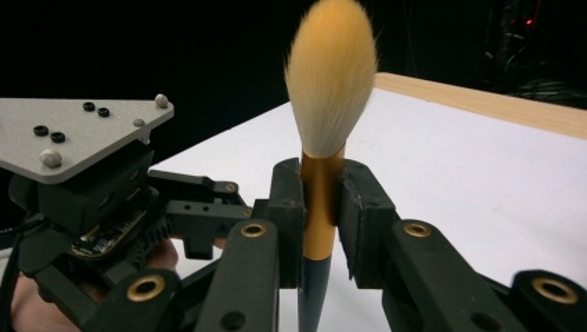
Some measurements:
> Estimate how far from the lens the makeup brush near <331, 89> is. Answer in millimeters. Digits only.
70
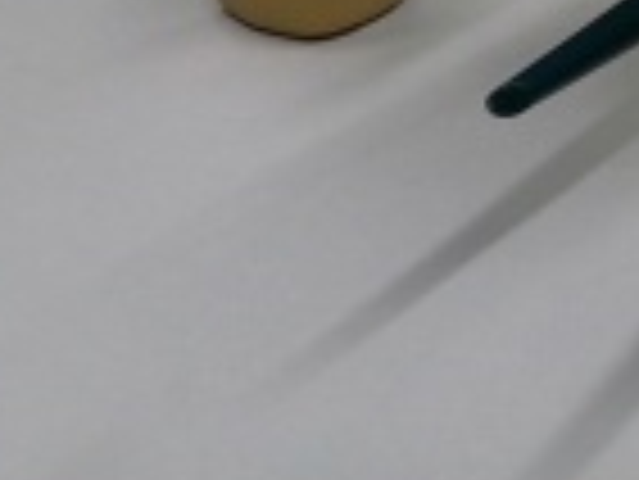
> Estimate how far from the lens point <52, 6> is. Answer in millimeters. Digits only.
407
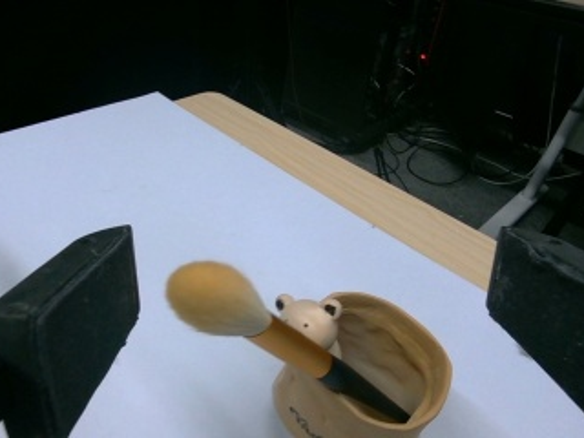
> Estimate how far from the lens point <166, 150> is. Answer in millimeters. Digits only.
468
